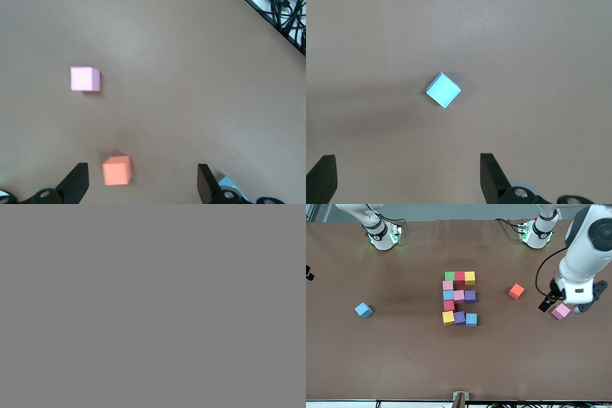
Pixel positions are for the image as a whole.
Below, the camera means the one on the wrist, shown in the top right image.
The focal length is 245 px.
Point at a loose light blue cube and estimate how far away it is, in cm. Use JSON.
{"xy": [443, 89], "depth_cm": 58.4}
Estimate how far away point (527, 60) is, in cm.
62.7
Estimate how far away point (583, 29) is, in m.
0.613
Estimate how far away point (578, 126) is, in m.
0.640
